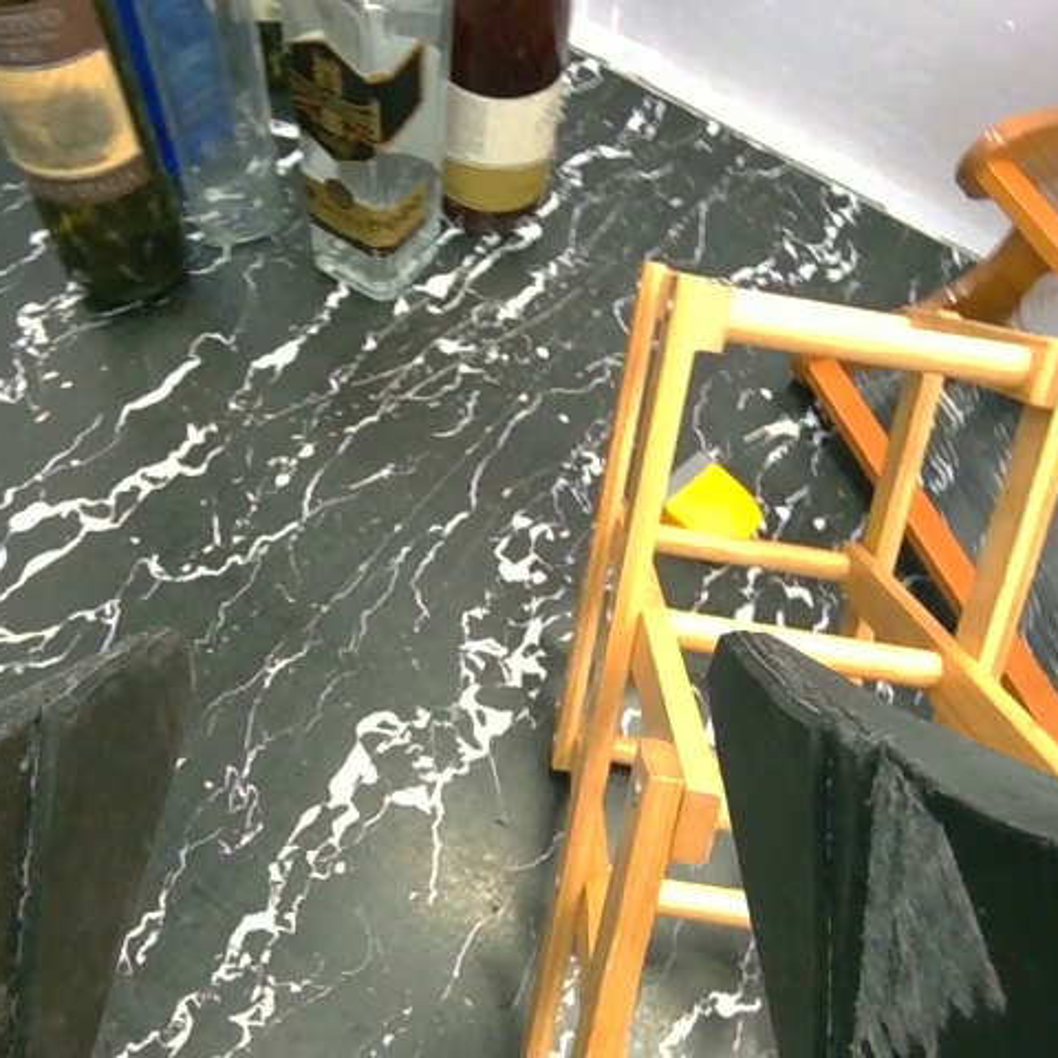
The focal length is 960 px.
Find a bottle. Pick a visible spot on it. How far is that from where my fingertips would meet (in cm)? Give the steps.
Where the fingertips would meet: at (451, 652), depth ≈ 14.9 cm
Bottle: at (36, 42), depth ≈ 41.8 cm
Forward = object depth - fingertip depth = 41.8 - 14.9 = 26.9 cm
Right of the fingertips ≈ -19.8 cm
Down from the fingertips ≈ -23.7 cm
Straight-line distance = sqrt(forward^2 + right^2 + down^2) = sqrt(26.9^2 + (-19.8)^2 + (-23.7)^2) = 41.0 cm
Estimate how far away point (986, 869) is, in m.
0.07
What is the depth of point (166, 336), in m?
0.56
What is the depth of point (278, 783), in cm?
44.2
